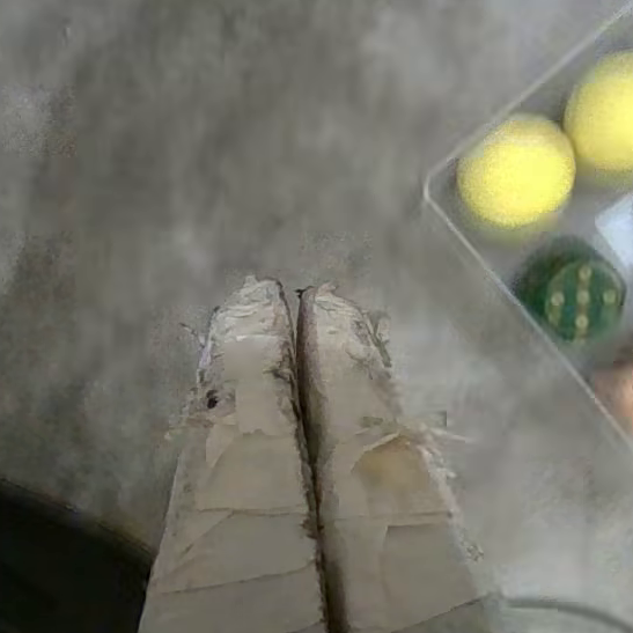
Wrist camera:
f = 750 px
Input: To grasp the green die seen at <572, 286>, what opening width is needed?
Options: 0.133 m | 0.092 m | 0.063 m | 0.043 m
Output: 0.063 m
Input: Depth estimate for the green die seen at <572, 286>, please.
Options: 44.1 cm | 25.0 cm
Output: 44.1 cm
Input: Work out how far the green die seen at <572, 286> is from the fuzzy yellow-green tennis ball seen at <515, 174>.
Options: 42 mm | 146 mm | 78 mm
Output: 78 mm
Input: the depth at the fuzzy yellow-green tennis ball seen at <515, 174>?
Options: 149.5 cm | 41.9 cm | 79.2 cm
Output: 41.9 cm
